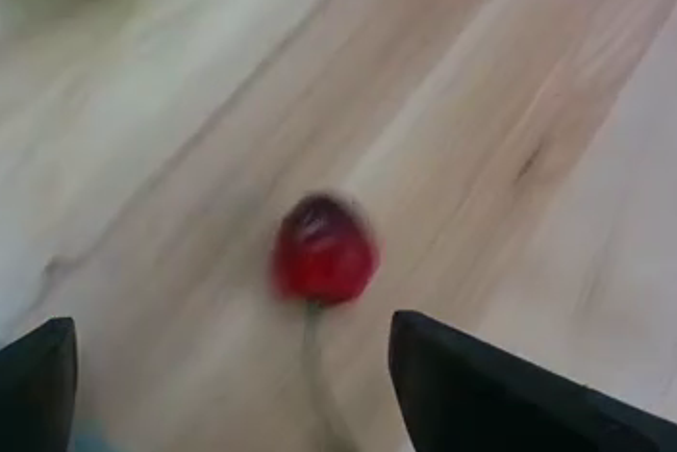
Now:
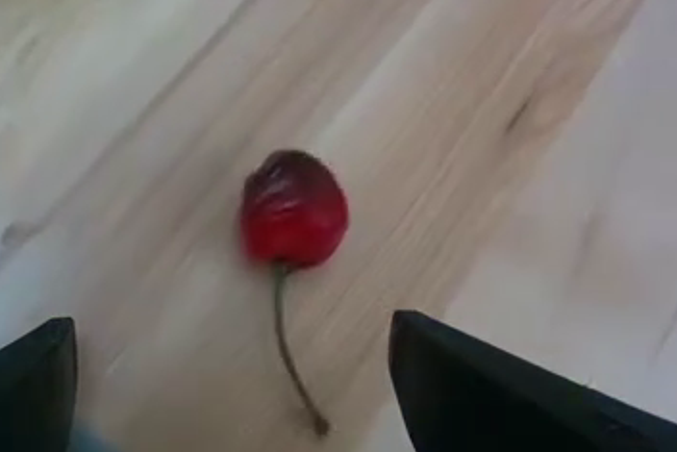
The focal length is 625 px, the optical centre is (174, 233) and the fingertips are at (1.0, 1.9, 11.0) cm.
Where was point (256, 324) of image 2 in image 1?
[289, 357]
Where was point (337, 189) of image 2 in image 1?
[368, 230]
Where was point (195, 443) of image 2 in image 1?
out of view
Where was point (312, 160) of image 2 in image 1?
[343, 202]
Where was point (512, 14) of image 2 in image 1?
[521, 68]
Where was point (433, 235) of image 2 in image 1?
[454, 273]
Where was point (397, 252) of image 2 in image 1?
[420, 289]
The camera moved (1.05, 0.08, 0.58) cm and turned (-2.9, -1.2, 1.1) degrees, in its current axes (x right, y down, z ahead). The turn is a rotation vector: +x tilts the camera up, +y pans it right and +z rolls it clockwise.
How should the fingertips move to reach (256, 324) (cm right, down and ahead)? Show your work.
Same point in image 1: (289, 357)
Lens distortion: small
Corrected for the turn = (289, 357) rotated by (2.9, 1.2, -1.1) degrees = (304, 323)
Shift in x = 304 - 256 = 48 px
Pixels from centre = 304 - 174 = 130 px
Depth = (focal length × move right - pixels from centre × move ahead) / shift = (625 × 1.05 - 130 × 0.58) / 48 = (656.25 - 75.4) / 48 = 580.85 / 48 = 12.1 cm
Right of the camera = (x - centre x) × depth / focal length = (256 - 174) × 12.1 / 625 = 1.6 cm
Down from the camera = (y - centre y) × depth / focal length = (324 - 233) × 12.1 / 625 = 1.8 cm
Offset = (right, down, depth) - fingertips = (1.6, 1.8, 12.1) - (1.0, 1.9, 11.0) = (0.6, -0.1, 1.1) cm
Between the fingers? maybe
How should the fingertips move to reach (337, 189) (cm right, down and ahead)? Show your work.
Same point in image 1: (368, 230)
Lens distortion: small
Corrected for the turn = (368, 230) rotated by (2.9, 1.2, -1.1) degrees = (382, 194)
Shift in x = 382 - 337 = 45 px
Pixels from centre = 382 - 174 = 208 px
Depth = (focal length × move right - pixels from centre × move ahead) / shift = (625 × 1.05 - 208 × 0.58) / 45 = (656.25 - 120.64) / 45 = 535.61 / 45 = 11.9 cm
Right of the camera = (x - centre x) × depth / focal length = (337 - 174) × 11.9 / 625 = 3.1 cm
Down from the camera = (y - centre y) × depth / focal length = (189 - 233) × 11.9 / 625 = -0.8 cm
Offset = (right, down, depth) - fingertips = (3.1, -0.8, 11.9) - (1.0, 1.9, 11.0) = (2.1, -2.7, 0.9) cm
Between the fingers? no
